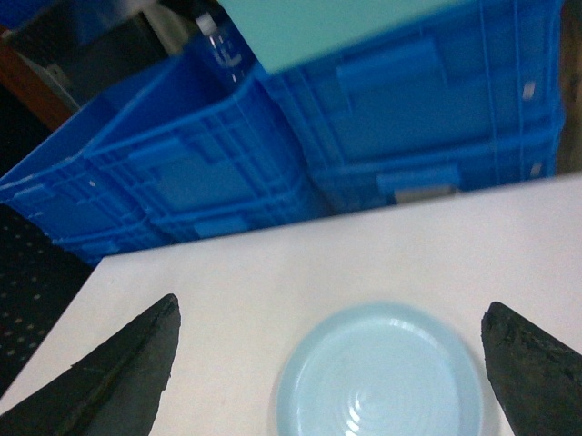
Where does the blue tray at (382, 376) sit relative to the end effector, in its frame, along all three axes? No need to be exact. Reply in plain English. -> 7 cm to the right, 23 cm down and 15 cm forward to reach the blue tray at (382, 376).
